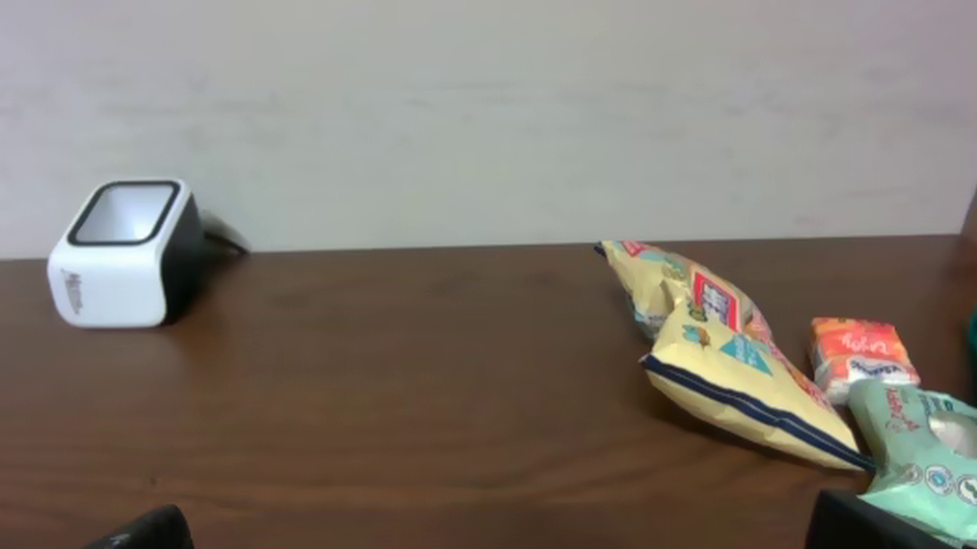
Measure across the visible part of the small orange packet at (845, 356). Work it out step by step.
Real size ≈ 6.3 cm
Endpoints: (812, 366), (899, 341)
Size in the image = √((899 - 812)² + (366 - 341)²) = 91 px
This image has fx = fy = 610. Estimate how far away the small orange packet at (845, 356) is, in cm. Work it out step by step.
Depth = focal length × real size / size in the image = 610 × 6.3 / 91 = 42.2 cm
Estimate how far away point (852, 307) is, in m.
0.502
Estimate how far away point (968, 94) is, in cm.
56.9
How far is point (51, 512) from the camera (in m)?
0.314
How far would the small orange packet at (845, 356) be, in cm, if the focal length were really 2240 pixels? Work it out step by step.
Depth = focal length × real size / size in the image = 2240 × 6.3 / 91 = 155.1 cm
